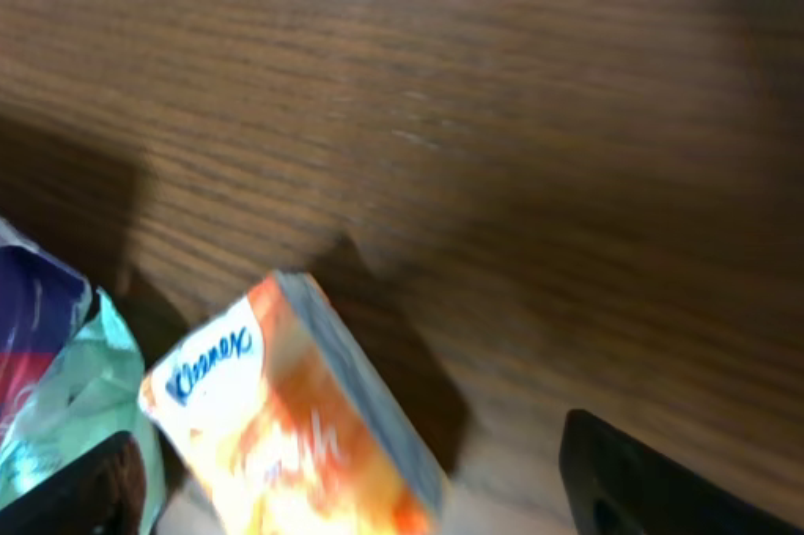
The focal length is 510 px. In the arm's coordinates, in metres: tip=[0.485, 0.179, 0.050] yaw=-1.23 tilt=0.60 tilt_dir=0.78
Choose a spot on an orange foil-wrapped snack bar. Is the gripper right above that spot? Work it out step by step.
Orange foil-wrapped snack bar: pixel (266, 398)
Where the gripper would land: (368, 440)
Offset right in the picture ≈ -0.025 m
Offset up in the picture ≈ 0.009 m
Picture right, in the arm's axes = (cos(yaw), sin(yaw)) = (cos(-1.23), sin(-1.23)) = (0.334, -0.942)
Picture up, in the arm's axes = (-sin(yaw), cos(yaw)) = (0.942, 0.334)
Move = offset right · picture right + offset up · picture up = -0.025 · (0.334, -0.942) + 0.009 · (0.942, 0.334) = (0.000, 0.027) m
Target = tip + move = (0.485, 0.179) + (0.000, 0.027) = (0.485, 0.206) m
Length of the move = √(0.000² + 0.027²) = 0.027 m
Lined up (within 0.02 m)? 0.027 ≥ 0.02, so no
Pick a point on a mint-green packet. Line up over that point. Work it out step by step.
Mint-green packet: pixel (81, 406)
Where the gripper would land: (368, 440)
Offset right in the picture ≈ -0.077 m
Offset up in the picture ≈ 0.005 m
Picture right, in the arm's axes = (cos(yaw), sin(yaw)) = (cos(-1.23), sin(-1.23)) = (0.334, -0.942)
Picture up, in the arm's axes = (-sin(yaw), cos(yaw)) = (0.942, 0.334)
Move = offset right · picture right + offset up · picture up = -0.077 · (0.334, -0.942) + 0.005 · (0.942, 0.334) = (-0.021, 0.074) m
Target = tip + move = (0.485, 0.179) + (-0.021, 0.074) = (0.464, 0.253) m
Length of the move = √((-0.021)² + 0.074²) = 0.077 m
Lined up already (within 0.02 m)? 0.077 ≥ 0.02, so no
